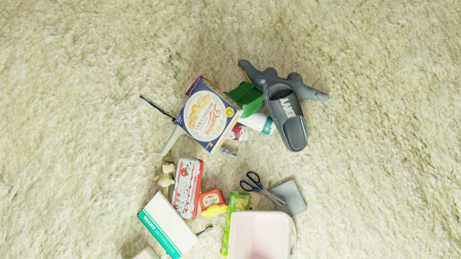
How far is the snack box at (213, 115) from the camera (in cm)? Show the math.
Edges: (185, 102), (228, 136)
Real size across the view ≈ 18.3 cm
Size in the image = √((228 - 185)² + (136 - 102)²) = 55 px
Focal length ≈ 330 px
Distance from the camera = focal length · real size / size in the image = 330 · 18.3 / 55 = 109.8 cm
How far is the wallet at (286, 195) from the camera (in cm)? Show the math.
Edges: (279, 184), (295, 215)
Real size across the view ≈ 12.3 cm
Size in the image = √((295 - 279)² + (215 - 184)²) = 35 px
Distance from the camera = focal length · real size / size in the image = 330 · 12.3 / 35 = 116.0 cm
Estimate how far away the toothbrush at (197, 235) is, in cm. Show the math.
Edges: (166, 252), (213, 226)
Real size across the view ≈ 18.5 cm
Size in the image = √((213 - 166)² + (252 - 226)²) = 54 px
Distance from the camera = focal length · real size / size in the image = 330 · 18.5 / 54 = 113.1 cm
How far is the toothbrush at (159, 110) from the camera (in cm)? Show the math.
Edges: (141, 95), (175, 120)
Real size across the view ≈ 15.7 cm
Size in the image = √((175 - 141)² + (120 - 95)²) = 42 px
Distance from the camera = focal length · real size / size in the image = 330 · 15.7 / 42 = 123.4 cm
